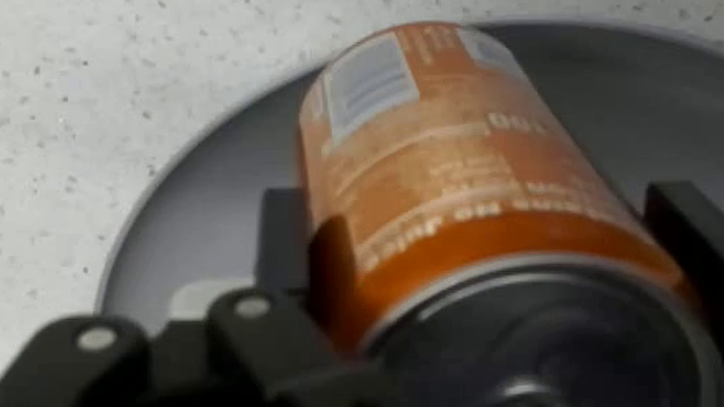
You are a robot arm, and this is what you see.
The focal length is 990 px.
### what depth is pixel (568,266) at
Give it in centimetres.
13.3 cm

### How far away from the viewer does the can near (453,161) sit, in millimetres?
151 mm

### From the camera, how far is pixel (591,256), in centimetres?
13.4 cm

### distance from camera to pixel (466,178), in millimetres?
146 mm

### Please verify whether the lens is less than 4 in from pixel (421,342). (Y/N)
N

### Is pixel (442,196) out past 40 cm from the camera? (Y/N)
N

